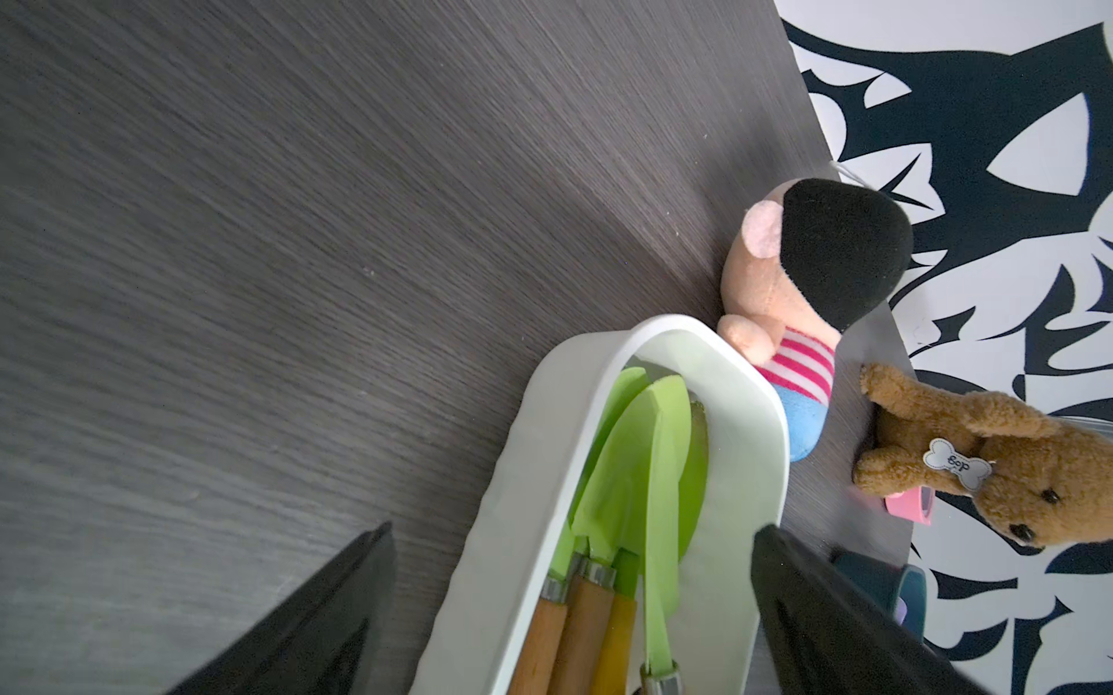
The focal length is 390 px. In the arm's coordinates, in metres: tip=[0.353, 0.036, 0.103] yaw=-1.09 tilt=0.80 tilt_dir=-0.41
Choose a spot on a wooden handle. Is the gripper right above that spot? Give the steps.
Wooden handle: at (546, 626)
Going straight down, the gripper lands at: (439, 464)
Offset right in the picture ≈ 0.036 m
Offset up in the picture ≈ -0.064 m
Picture right, in the arm's axes = (cos(yaw), sin(yaw)) = (cos(-1.09), sin(-1.09)) = (0.462, -0.887)
Picture up, in the arm's axes = (-sin(yaw), cos(yaw)) = (0.887, 0.462)
Move = offset right × picture right + offset up × picture up = 0.036 × (0.462, -0.887) + (-0.064) × (0.887, 0.462) = (-0.040, -0.061) m
Goal = tip + move = (0.353, 0.036) + (-0.040, -0.061) = (0.313, -0.025) m
Distance to move = √((-0.040)² + (-0.061)²) = 0.073 m
Lined up (within 0.02 m)? 0.073 ≥ 0.02, so no
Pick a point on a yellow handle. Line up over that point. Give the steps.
Yellow handle: at (616, 655)
Going straight down, the gripper lands at: (439, 464)
Offset right in the picture ≈ 0.069 m
Offset up in the picture ≈ -0.087 m
Picture right, in the arm's axes = (cos(yaw), sin(yaw)) = (cos(-1.09), sin(-1.09)) = (0.462, -0.887)
Picture up, in the arm's axes = (-sin(yaw), cos(yaw)) = (0.887, 0.462)
Move = offset right × picture right + offset up × picture up = 0.069 × (0.462, -0.887) + (-0.087) × (0.887, 0.462) = (-0.045, -0.101) m
Goal = tip + move = (0.353, 0.036) + (-0.045, -0.101) = (0.308, -0.065) m
Distance to move = √((-0.045)² + (-0.101)²) = 0.111 m
Already lined up (within 0.02 m)? 0.111 ≥ 0.02, so no
